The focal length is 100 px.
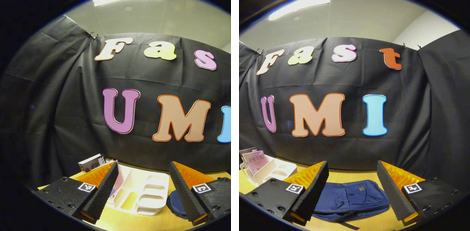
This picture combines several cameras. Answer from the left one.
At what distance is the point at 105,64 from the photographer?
0.717 m

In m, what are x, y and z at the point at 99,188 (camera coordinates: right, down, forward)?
(-0.023, 0.078, 0.076)

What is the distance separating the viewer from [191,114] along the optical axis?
0.437 m

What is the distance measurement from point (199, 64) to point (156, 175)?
777 millimetres

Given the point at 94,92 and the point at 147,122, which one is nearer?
the point at 147,122

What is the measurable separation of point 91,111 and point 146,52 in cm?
62.9

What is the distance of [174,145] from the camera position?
0.491m

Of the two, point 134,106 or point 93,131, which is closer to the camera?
point 134,106

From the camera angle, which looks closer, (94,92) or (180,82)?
(180,82)

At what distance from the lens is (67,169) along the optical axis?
70.6 centimetres

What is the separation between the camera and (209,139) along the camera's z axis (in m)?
0.386

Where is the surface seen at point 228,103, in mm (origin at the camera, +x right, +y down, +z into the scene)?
(645, -90, 321)

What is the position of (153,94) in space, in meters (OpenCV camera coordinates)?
(0.210, -0.143, 0.545)

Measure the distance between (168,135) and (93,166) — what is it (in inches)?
17.14

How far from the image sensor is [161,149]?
0.531m

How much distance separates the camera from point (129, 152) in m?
0.646

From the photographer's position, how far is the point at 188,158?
45.4 cm

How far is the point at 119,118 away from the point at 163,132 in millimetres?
286

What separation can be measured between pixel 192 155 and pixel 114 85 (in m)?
0.715

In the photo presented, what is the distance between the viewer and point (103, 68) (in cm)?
71.9

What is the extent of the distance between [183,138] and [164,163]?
0.234m
